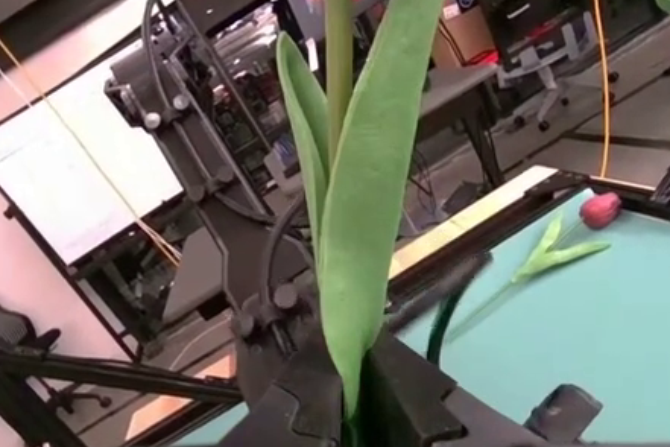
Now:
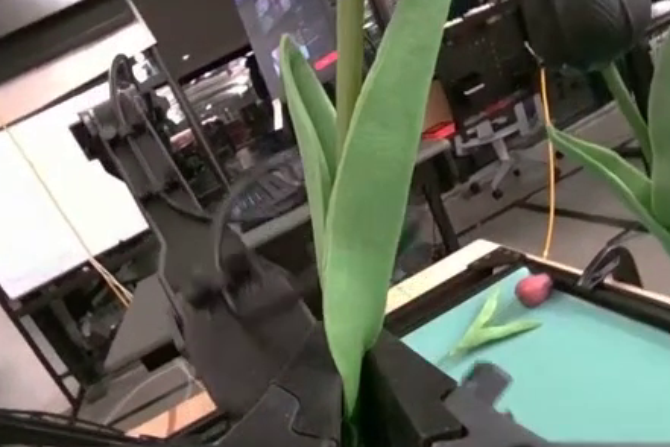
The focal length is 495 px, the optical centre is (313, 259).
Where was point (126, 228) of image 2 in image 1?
[166, 189]
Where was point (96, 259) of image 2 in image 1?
[142, 220]
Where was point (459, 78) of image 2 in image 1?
[502, 0]
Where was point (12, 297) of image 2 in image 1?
[68, 262]
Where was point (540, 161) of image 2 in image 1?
[591, 87]
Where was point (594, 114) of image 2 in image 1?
[650, 31]
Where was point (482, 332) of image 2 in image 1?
[546, 257]
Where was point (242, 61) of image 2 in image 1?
[268, 8]
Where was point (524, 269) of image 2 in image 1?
[588, 191]
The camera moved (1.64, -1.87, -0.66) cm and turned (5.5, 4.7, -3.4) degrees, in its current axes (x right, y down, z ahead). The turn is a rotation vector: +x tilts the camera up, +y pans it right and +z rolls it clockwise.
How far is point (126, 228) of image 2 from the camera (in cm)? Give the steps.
In image 1: (166, 189)
Lens distortion: small
Without the rotation = (166, 189) rotated by (-5.5, -4.7, 3.4) degrees = (125, 226)
Parallax in y = 226 - 228 = -2 px, too small to triangulate
Depth ≈ 304.2 cm
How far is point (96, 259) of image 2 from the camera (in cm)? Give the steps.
In image 1: (142, 220)
Lens distortion: small
Without the rotation = (142, 220) rotated by (-5.5, -4.7, 3.4) degrees = (97, 256)
Parallax in y = 256 - 259 = -3 px, too small to triangulate
Depth ≈ 302.0 cm
